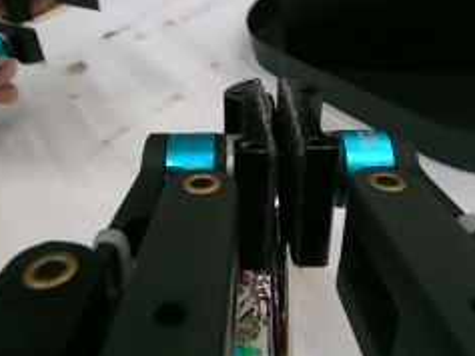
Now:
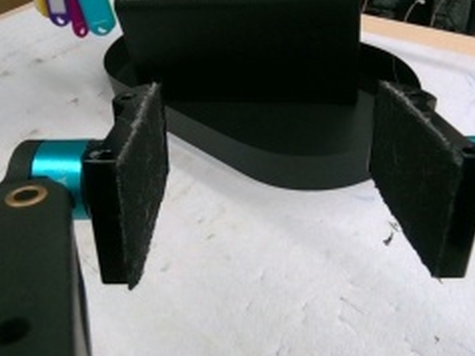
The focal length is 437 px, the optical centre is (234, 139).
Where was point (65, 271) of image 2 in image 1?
on the gripper
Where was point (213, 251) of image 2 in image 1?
hidden
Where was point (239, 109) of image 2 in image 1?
[402, 79]
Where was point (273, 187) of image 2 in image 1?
[461, 171]
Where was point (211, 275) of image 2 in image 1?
hidden
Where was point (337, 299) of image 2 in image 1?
out of view
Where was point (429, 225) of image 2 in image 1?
on the gripper
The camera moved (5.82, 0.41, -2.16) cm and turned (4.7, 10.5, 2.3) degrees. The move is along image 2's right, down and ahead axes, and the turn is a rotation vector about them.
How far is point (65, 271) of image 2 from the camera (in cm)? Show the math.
Match in image 1: it moves with the camera, so can't triangulate
Depth ~ 5.7 cm
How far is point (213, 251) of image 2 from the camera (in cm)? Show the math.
Match in image 1: hidden, so can't triangulate
Depth ~ 25.4 cm
